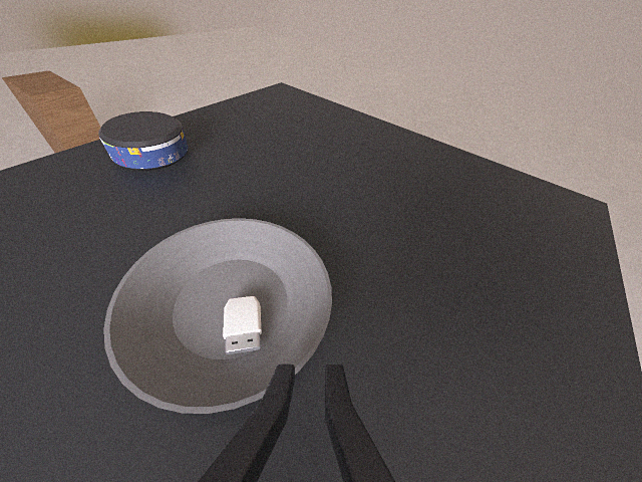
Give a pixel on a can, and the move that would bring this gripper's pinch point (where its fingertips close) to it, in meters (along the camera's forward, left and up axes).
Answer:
(143, 140), offset (0.137, 0.186, 0.182)

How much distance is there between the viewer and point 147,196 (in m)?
0.272

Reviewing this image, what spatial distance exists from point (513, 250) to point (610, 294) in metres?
0.089

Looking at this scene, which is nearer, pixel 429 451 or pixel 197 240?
pixel 429 451

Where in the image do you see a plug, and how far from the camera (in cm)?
[242, 324], 17.6 cm

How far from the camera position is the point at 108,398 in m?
0.154

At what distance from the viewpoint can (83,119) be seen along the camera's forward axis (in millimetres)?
1344

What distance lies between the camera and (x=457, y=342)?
0.658 feet

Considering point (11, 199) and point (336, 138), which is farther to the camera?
point (336, 138)

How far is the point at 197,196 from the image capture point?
0.921ft

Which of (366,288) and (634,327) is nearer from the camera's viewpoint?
(366,288)

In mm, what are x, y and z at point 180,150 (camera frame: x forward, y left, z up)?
(312, 170, 109)

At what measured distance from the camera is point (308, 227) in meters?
0.267

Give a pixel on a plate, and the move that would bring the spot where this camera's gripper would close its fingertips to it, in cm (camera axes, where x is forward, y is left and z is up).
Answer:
[187, 314], offset (4.6, 9.1, 1.9)

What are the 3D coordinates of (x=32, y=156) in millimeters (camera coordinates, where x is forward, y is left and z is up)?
(1660, 1852, 544)

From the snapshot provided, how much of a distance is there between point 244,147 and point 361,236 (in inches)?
8.47

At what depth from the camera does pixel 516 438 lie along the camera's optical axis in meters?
0.162

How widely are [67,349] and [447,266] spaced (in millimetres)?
304

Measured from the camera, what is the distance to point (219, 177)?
0.307 meters

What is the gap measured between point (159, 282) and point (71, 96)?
5.579ft
